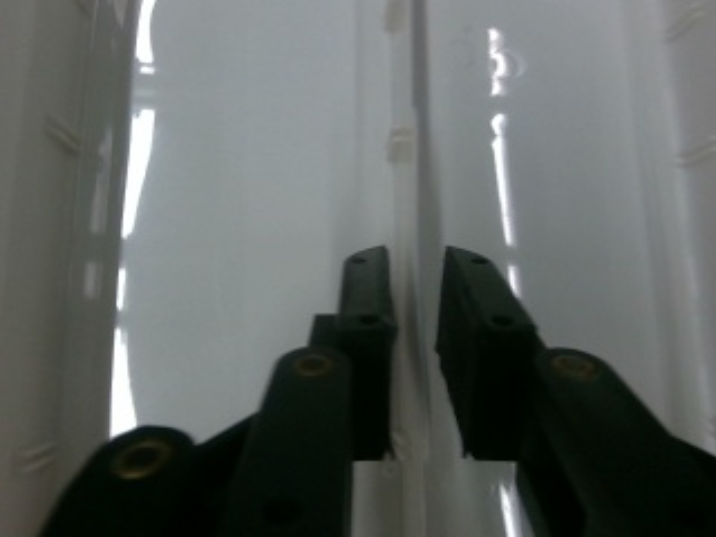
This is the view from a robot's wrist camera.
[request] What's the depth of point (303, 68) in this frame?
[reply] Point (303, 68) sits about 212mm away.
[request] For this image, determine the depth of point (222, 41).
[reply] It's 211mm away.
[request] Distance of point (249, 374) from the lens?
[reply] It's about 199mm away.
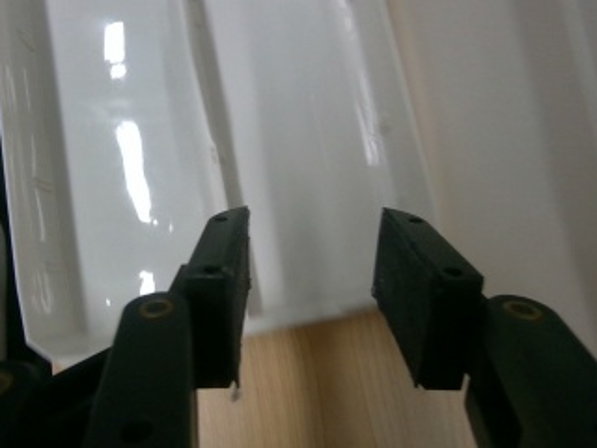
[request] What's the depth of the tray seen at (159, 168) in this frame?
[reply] The tray seen at (159, 168) sits about 190mm away.
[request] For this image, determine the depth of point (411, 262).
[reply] It's 85mm away.
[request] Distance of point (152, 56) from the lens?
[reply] It's about 197mm away.
